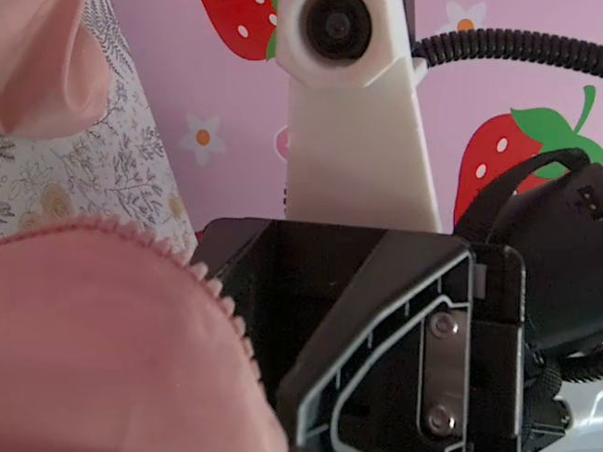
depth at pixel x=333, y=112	7.2 inches
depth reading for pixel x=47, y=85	16.1 inches
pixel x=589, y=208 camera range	9.5 inches
